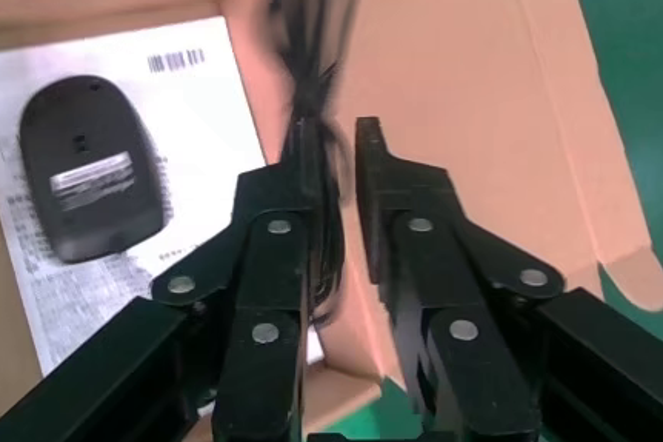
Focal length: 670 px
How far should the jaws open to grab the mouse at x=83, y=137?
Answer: Somewhere near 6 centimeters.
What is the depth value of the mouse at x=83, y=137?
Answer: It's roughly 33 centimeters from the lens.
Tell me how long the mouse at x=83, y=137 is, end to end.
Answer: Roughly 9 centimeters at its longest.
